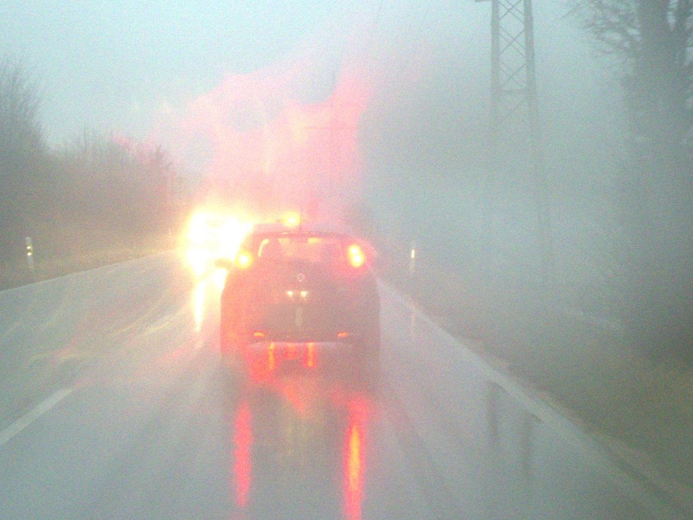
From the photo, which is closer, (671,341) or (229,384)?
(229,384)

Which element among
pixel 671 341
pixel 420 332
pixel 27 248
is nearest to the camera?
pixel 420 332

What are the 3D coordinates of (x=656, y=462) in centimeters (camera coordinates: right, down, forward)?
(195, 126, 1137)

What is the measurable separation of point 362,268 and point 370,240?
0.38 m

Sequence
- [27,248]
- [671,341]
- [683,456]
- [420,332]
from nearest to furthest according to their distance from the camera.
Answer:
1. [683,456]
2. [420,332]
3. [671,341]
4. [27,248]

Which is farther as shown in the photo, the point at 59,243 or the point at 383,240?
the point at 59,243

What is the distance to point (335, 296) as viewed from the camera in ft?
57.6

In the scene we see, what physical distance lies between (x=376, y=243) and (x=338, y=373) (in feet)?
4.37

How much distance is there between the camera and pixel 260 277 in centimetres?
1762

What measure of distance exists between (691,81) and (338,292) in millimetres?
9991

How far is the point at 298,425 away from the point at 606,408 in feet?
13.9

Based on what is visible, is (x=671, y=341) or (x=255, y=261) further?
(x=671, y=341)

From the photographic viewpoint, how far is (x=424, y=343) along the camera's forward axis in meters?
17.5

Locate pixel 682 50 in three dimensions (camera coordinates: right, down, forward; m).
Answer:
(4.77, -2.96, 25.70)

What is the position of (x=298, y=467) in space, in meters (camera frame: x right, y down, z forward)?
(-0.46, 2.01, 17.55)

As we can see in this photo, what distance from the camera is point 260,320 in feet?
57.5

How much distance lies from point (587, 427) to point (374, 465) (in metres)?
4.64

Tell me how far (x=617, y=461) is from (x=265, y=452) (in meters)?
6.55

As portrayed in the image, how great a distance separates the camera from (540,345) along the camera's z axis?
69.6 feet

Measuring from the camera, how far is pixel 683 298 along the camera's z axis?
2101 cm

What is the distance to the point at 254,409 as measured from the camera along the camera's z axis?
17373mm

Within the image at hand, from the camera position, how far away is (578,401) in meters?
15.1

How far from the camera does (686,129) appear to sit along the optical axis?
986 inches
